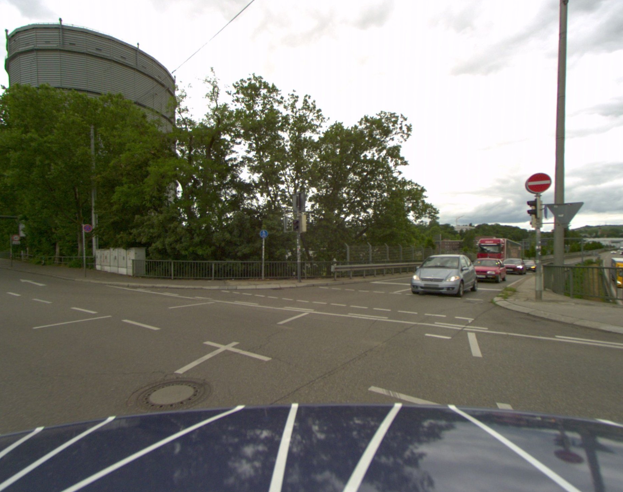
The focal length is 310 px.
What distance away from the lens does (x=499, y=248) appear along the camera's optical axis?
37.8 m

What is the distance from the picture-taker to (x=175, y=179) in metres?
17.8

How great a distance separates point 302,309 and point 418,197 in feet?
78.7

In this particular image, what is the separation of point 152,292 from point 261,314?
6876mm

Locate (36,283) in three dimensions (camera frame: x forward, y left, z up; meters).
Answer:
(15.56, 14.80, -1.98)

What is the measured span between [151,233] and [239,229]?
14.8ft

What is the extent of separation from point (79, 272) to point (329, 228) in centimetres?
1755

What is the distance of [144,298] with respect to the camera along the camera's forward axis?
1103cm

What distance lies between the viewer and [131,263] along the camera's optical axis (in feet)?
65.9

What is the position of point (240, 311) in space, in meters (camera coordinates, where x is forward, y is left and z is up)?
(8.86, 2.11, -1.92)

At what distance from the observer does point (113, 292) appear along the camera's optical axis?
12.4 meters

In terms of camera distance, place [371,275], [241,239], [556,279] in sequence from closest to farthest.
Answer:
[556,279] < [241,239] < [371,275]

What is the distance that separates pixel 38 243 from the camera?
1166 inches

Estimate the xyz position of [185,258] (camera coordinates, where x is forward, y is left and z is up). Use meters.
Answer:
(17.98, 7.64, -0.75)

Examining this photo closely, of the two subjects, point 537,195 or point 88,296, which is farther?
point 88,296

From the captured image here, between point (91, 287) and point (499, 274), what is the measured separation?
2143 cm

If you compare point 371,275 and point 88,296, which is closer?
point 88,296

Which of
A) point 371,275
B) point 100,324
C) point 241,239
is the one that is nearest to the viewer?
point 100,324

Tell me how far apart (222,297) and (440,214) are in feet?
81.6

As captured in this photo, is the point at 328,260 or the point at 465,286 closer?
the point at 465,286

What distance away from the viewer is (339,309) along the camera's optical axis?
9.19 meters

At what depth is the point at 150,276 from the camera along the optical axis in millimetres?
16588

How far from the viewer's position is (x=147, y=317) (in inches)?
309
